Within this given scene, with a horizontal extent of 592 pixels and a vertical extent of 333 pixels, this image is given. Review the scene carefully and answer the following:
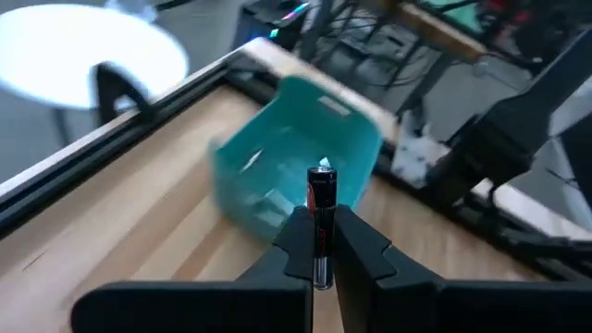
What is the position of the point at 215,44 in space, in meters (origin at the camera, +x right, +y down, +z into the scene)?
(-0.589, -0.882, 2.118)

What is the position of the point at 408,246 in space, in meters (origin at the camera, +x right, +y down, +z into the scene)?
(0.141, 0.099, 0.382)

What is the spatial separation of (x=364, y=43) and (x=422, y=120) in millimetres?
2270

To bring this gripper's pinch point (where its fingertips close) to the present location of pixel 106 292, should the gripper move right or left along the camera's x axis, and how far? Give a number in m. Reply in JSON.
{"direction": "left", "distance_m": 0.032}

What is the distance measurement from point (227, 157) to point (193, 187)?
0.157ft

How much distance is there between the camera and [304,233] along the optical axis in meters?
0.08

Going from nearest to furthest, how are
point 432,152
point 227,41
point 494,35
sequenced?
point 432,152, point 494,35, point 227,41

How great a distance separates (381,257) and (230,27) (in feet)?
8.63

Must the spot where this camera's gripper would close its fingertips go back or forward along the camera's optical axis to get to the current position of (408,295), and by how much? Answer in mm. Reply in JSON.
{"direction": "back", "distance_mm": 63}

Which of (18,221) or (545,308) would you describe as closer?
(545,308)

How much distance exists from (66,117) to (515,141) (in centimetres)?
78.3

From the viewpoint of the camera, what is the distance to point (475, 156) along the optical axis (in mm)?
371

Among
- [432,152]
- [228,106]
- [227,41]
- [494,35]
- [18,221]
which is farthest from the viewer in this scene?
[227,41]

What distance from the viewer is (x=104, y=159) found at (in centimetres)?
30.1

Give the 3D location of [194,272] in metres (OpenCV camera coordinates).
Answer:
(-0.093, 0.093, 0.269)

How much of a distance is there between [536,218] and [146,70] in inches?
33.07

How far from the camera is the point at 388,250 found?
0.07 m

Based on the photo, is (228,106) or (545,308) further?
(228,106)

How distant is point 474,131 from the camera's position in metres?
0.36

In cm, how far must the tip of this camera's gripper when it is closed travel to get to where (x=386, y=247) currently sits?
3.8

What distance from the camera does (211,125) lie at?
0.39 metres

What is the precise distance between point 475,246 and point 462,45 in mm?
1124

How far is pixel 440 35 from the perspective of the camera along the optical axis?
49.76 inches

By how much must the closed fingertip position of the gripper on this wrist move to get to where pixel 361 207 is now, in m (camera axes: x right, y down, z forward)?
(0.073, 0.032, 0.287)

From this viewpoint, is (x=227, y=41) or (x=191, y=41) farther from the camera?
(x=227, y=41)

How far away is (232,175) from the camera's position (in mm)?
263

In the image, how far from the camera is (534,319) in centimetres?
3.7
